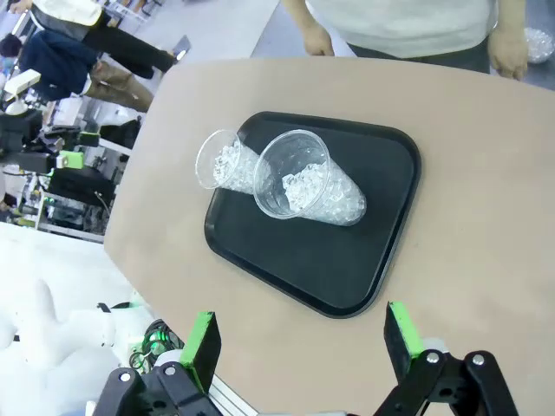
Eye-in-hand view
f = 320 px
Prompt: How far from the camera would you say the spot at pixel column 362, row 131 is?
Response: ~43.2 centimeters

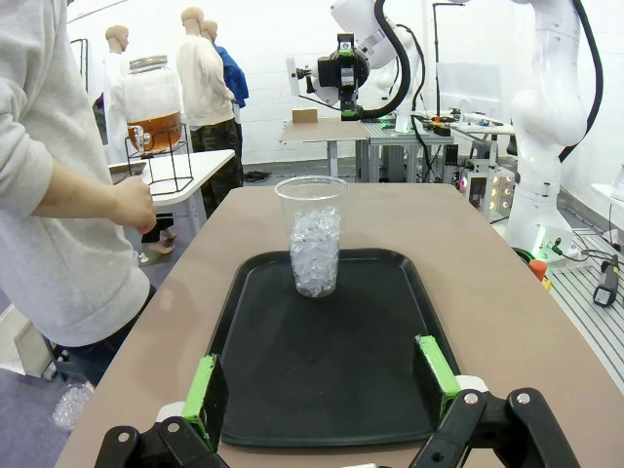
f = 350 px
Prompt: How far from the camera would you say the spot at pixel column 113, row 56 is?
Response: ~181.6 centimeters

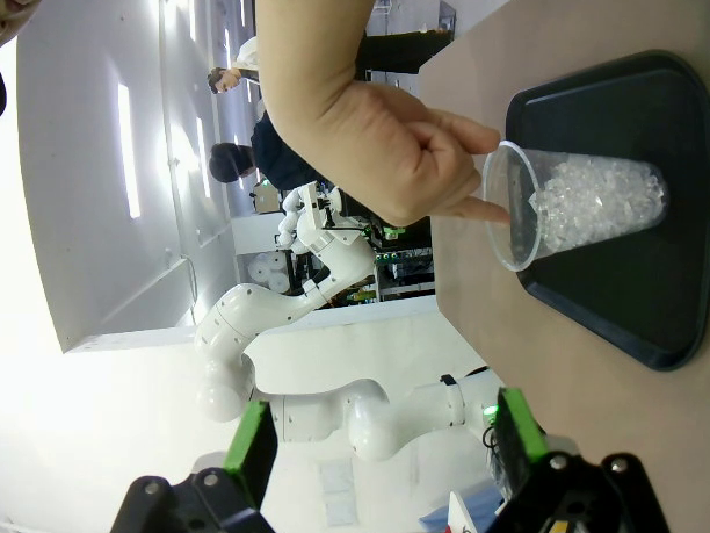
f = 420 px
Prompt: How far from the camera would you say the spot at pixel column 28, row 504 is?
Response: ~123.7 centimeters

